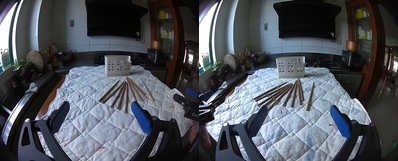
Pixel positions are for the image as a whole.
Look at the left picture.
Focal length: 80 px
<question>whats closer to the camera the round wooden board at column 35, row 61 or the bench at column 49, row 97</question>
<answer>The bench.</answer>
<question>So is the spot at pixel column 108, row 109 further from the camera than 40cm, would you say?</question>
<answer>No.</answer>
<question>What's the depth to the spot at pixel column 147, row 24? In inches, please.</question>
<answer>Around 38in.</answer>
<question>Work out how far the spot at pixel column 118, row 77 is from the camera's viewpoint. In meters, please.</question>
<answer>Around 0.53m.</answer>
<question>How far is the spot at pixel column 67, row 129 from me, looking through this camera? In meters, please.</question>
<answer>Around 0.20m.</answer>
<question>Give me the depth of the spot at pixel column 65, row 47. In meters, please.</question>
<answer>Around 1.12m.</answer>
